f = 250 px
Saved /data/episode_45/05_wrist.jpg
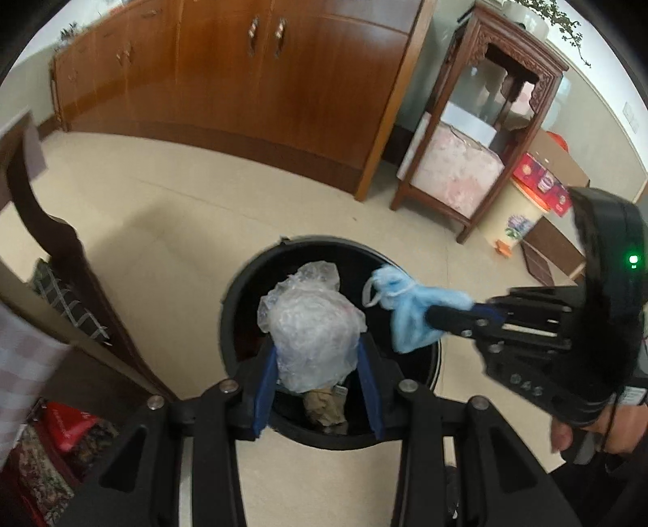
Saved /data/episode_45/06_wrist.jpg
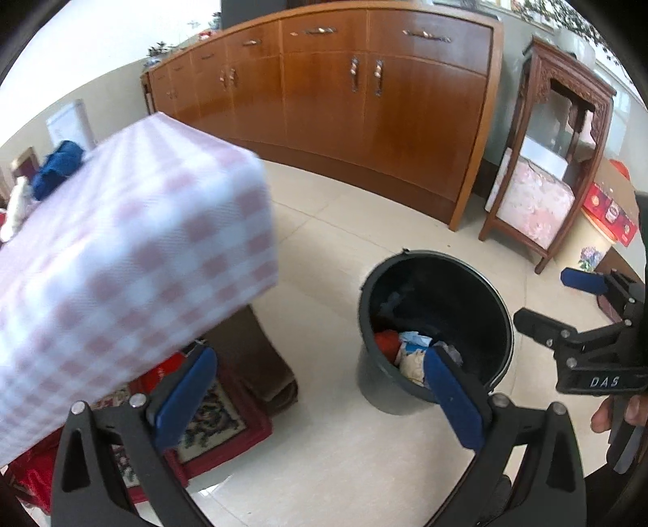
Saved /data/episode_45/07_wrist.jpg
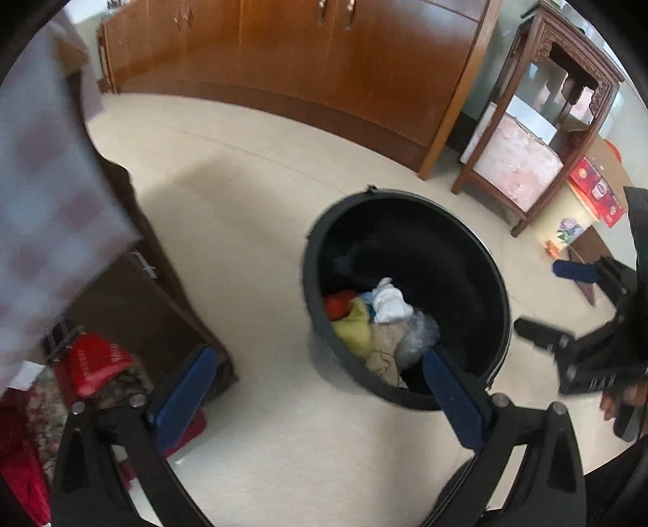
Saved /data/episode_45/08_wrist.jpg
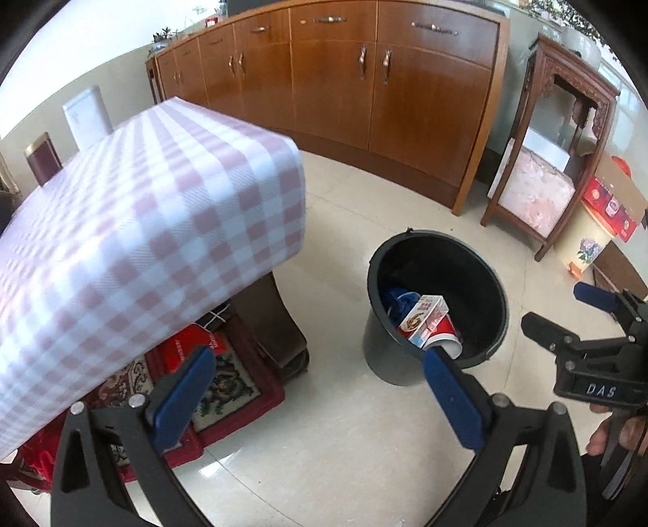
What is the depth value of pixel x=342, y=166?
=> 98.0 centimeters
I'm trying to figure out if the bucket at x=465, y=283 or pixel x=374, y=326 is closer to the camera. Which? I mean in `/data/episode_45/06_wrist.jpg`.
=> the bucket at x=465, y=283
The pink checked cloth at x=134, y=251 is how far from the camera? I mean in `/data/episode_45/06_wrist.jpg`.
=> 9.5 centimeters
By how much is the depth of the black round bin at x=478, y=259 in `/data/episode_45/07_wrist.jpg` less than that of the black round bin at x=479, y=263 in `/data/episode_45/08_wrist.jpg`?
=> 10.0 centimeters
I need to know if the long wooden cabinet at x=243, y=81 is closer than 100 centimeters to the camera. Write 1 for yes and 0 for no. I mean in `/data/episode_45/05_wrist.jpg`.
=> 1
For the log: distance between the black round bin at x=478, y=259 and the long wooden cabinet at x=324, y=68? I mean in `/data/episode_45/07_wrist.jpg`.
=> 71.5 centimeters
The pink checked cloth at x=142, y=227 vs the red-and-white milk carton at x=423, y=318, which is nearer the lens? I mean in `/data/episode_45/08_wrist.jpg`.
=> the pink checked cloth
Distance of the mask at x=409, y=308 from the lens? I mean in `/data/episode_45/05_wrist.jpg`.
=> 17.3 centimeters
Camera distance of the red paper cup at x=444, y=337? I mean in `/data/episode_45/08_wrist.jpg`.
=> 37.3 centimeters
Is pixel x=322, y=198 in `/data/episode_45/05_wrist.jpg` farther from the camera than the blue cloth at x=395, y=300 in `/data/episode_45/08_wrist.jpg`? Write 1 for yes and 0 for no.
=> 1
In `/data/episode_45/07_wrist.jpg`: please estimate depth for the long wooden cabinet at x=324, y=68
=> 56.8 centimeters
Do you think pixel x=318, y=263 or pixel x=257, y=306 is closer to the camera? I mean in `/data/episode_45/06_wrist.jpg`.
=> pixel x=257, y=306
